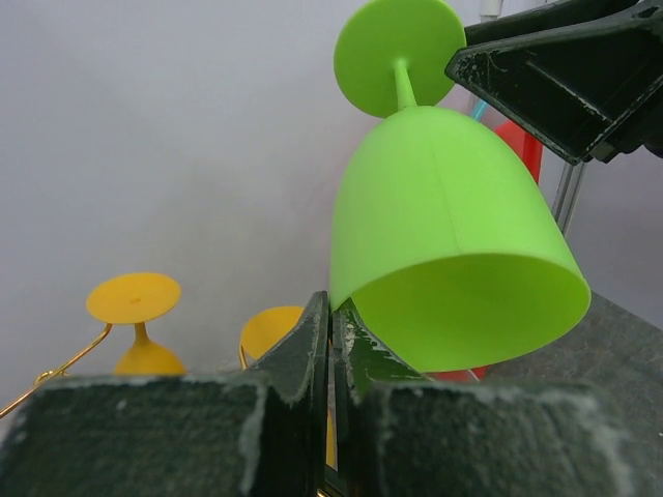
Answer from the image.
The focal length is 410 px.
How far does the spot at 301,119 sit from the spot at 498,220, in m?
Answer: ~0.452 metres
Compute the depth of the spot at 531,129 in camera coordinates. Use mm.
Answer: ~203 millimetres
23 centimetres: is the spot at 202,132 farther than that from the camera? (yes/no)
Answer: yes
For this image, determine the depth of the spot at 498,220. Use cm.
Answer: ~11.5 centimetres
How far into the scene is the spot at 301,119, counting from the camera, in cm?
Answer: ~52.7 centimetres
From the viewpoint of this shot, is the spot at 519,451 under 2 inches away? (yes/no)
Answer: yes
